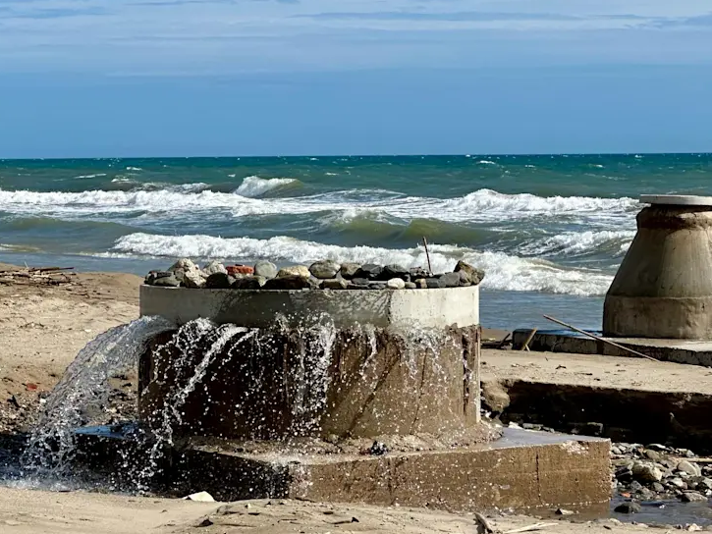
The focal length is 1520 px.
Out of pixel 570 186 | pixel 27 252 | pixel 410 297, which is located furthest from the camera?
pixel 570 186

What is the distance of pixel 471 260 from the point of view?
22.0 meters

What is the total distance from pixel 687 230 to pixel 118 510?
20.4 feet

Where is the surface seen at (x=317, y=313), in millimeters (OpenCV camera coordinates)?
(-176, 214, 6974)

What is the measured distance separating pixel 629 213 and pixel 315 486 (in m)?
29.4

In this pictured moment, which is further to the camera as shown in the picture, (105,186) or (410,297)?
(105,186)

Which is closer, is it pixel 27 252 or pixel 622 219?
pixel 27 252

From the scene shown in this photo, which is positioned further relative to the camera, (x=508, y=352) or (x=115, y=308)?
(x=115, y=308)

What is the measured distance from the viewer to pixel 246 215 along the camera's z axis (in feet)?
126

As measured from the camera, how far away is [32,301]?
13.9m

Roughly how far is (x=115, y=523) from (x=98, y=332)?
19.9ft

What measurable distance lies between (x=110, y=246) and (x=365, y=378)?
2005 cm

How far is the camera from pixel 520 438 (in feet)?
24.6

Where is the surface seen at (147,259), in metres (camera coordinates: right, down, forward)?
(-3.27, -0.12, 23.76)

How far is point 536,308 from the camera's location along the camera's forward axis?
1635 centimetres

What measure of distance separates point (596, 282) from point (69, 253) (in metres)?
9.41

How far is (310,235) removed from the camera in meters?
31.1

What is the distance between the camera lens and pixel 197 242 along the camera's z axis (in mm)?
26990

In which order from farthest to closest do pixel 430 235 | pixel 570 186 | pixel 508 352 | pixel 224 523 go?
1. pixel 570 186
2. pixel 430 235
3. pixel 508 352
4. pixel 224 523

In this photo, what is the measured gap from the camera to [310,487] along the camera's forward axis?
6701mm

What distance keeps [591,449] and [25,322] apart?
6.41 metres

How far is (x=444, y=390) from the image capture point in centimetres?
724

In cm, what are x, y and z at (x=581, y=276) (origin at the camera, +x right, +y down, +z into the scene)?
(290, 12, 1973)
